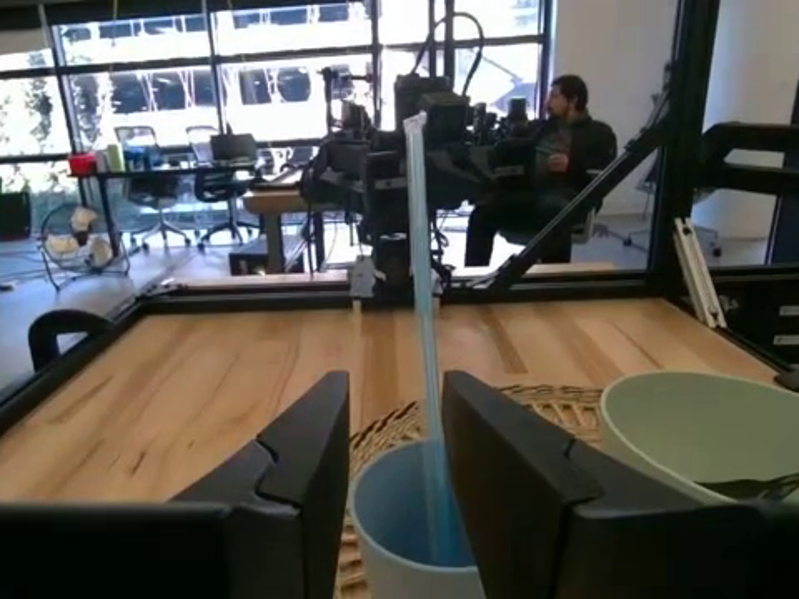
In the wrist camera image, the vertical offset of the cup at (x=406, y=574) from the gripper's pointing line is 10.1 centimeters down.
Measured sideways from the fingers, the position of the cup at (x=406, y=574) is 1.0 centimeters to the right.
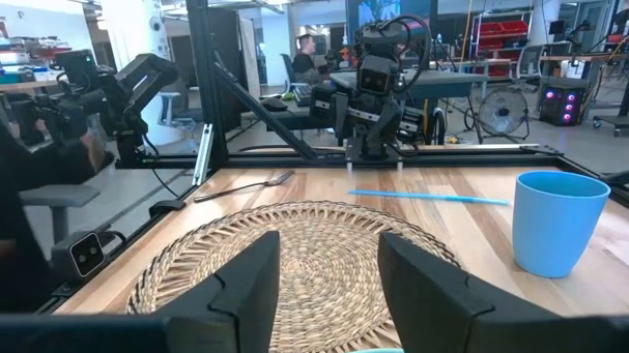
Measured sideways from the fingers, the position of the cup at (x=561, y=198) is 24.3 centimeters to the right.
